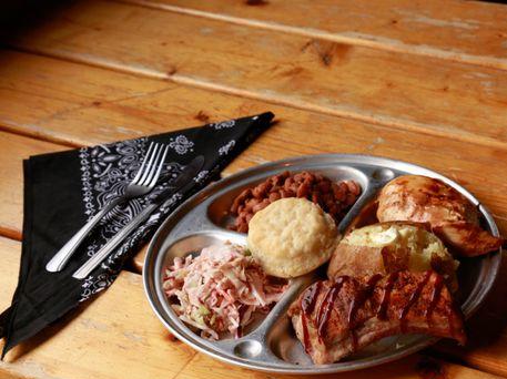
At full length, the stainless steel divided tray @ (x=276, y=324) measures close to 0.294 metres.
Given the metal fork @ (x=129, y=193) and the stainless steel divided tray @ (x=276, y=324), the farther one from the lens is the metal fork.
